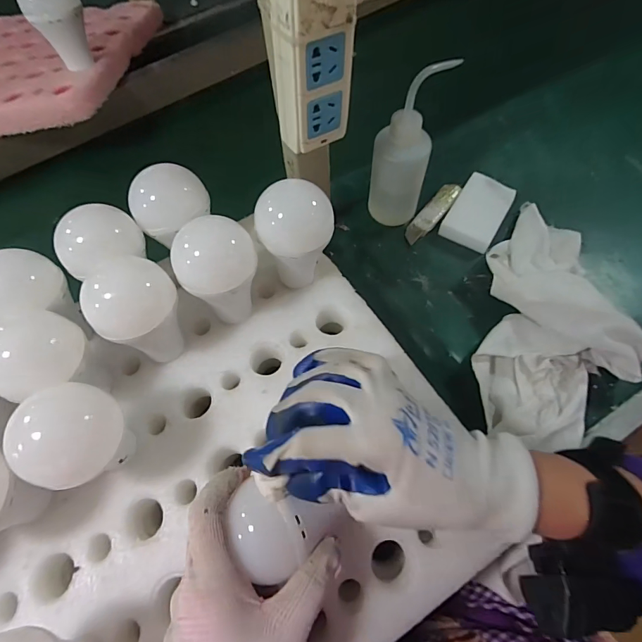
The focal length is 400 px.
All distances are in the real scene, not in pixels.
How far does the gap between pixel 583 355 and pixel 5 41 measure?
3.224 ft

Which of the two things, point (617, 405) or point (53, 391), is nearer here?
point (53, 391)

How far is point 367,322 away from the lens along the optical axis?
1.194ft

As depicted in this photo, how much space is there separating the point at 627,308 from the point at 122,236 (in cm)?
54.2

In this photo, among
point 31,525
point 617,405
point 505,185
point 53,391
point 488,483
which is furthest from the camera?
point 505,185

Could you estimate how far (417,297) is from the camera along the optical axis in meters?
0.465

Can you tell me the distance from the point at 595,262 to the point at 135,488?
0.557 m

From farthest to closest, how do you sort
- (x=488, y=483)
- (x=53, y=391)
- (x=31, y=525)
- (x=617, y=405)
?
(x=617, y=405), (x=31, y=525), (x=53, y=391), (x=488, y=483)

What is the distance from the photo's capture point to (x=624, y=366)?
39.3 centimetres

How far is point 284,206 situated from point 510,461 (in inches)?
9.40

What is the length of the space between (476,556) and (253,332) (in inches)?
9.68

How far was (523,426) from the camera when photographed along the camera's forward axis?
37.7 centimetres

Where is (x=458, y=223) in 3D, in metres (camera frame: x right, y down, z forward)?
(0.172, -0.122, 0.498)

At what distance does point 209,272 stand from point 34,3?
451mm

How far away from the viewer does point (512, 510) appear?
215mm

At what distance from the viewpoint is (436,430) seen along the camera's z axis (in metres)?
0.224

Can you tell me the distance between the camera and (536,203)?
49.9 centimetres

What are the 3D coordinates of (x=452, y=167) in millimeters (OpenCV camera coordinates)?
(181, -211, 548)

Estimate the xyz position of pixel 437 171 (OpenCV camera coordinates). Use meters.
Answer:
(0.158, -0.203, 0.541)

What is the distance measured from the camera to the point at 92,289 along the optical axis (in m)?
0.288

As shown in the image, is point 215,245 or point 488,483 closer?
point 488,483

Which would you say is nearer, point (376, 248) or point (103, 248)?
point (103, 248)

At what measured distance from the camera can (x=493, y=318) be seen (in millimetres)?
440
